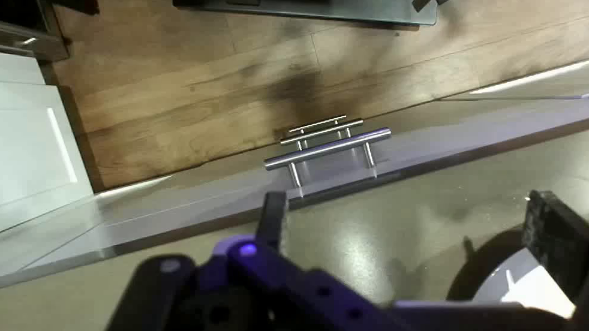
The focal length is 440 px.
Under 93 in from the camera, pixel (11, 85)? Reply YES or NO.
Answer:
YES.
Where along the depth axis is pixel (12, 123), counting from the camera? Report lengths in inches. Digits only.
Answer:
42.7
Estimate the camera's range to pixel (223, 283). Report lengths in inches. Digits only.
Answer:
4.5
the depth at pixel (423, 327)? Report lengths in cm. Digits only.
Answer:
8.8
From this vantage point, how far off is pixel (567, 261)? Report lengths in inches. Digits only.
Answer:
5.0
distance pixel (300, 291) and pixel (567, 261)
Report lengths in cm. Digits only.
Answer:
8.9
